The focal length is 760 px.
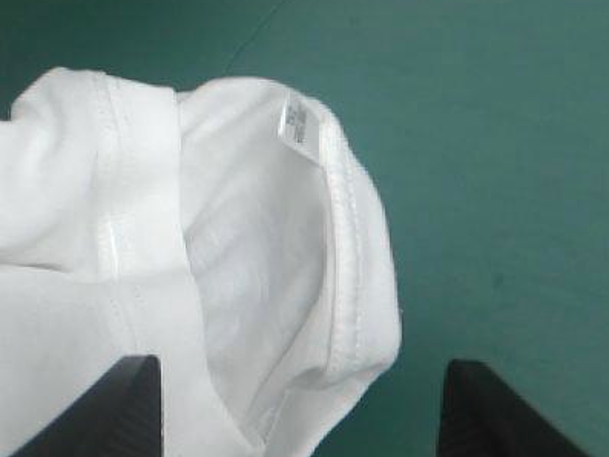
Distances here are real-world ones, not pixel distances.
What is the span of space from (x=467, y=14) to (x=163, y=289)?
0.405ft

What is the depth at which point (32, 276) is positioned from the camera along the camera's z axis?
0.200m

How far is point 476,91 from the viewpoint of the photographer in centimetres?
23.0

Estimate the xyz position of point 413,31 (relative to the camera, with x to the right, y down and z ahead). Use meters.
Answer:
(0.033, -0.060, 0.232)

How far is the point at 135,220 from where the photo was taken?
0.210 meters

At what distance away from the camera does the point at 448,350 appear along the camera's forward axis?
8.72 inches

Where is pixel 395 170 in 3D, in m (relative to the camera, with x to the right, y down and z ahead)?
(0.027, -0.017, 0.227)

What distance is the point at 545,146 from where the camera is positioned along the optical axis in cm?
22.7

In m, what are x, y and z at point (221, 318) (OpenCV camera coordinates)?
(-0.023, 0.025, 0.210)

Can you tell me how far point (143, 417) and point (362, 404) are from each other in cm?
12.5

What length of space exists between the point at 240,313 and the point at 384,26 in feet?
0.321

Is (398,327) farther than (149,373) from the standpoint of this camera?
Yes

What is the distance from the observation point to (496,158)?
22.7cm

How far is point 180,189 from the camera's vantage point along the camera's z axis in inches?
8.49

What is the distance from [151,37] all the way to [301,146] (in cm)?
6.1

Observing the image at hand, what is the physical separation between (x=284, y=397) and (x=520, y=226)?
3.36 inches

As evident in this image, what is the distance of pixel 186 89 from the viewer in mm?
230

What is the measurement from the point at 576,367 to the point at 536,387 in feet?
0.042

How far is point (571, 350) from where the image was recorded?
0.221 metres

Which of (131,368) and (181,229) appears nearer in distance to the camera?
(131,368)

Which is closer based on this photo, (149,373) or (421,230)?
(149,373)
